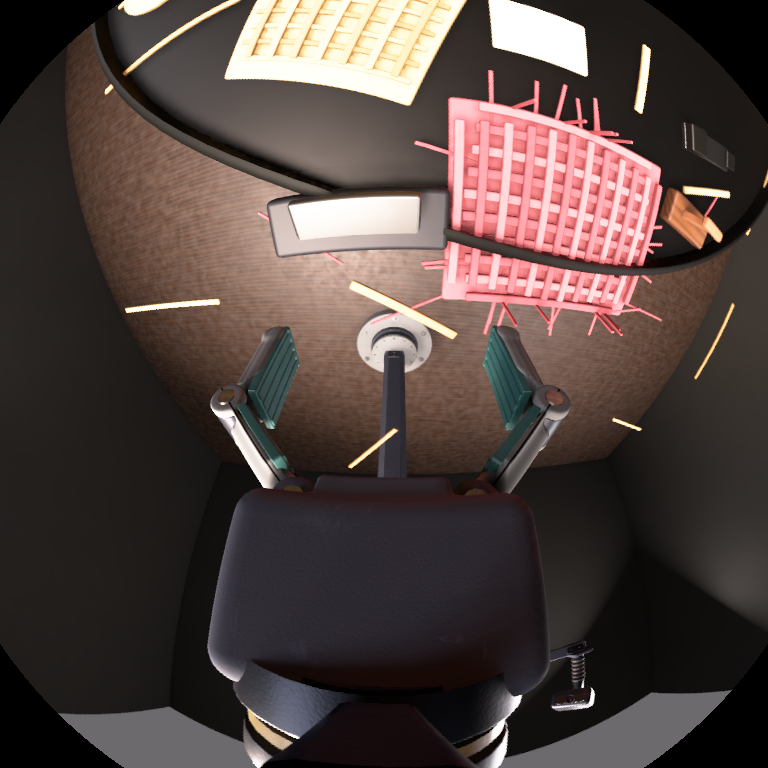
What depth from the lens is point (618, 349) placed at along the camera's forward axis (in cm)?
129.1

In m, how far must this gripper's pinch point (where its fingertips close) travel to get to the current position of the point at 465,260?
0.261

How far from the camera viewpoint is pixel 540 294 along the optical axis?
353mm

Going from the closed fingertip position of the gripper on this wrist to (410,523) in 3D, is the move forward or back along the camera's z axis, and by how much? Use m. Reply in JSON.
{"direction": "back", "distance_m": 0.084}

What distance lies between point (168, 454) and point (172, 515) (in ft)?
1.653

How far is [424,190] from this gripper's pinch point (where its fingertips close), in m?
0.235

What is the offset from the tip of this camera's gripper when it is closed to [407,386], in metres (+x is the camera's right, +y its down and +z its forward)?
(0.130, 0.034, 1.446)

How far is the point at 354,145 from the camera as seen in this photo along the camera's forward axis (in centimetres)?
24.3

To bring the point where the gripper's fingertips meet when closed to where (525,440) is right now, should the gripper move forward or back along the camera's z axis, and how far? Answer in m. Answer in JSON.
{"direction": "back", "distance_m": 0.056}

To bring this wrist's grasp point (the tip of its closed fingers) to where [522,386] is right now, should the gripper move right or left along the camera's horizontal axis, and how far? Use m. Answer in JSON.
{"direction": "right", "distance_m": 0.048}

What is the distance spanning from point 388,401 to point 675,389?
2307mm

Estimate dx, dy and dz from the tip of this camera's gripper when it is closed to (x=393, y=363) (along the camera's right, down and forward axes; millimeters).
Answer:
(38, -68, 1064)

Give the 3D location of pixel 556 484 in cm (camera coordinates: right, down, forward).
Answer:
(158.9, 92.6, 212.2)

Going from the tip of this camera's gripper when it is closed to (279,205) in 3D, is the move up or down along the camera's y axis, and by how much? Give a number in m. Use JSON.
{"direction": "up", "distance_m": 0.191}

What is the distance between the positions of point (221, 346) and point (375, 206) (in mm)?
1471

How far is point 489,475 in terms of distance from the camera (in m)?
0.078

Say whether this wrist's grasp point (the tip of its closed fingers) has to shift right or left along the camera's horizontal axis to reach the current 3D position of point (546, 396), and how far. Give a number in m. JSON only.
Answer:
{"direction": "right", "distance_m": 0.055}

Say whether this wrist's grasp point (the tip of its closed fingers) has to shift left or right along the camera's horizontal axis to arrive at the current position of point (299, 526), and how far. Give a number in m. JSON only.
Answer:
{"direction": "left", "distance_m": 0.020}

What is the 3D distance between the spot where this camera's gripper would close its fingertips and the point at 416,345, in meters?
1.175

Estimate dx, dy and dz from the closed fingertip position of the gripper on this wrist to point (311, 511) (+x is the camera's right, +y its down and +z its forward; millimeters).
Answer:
(-18, 47, -82)
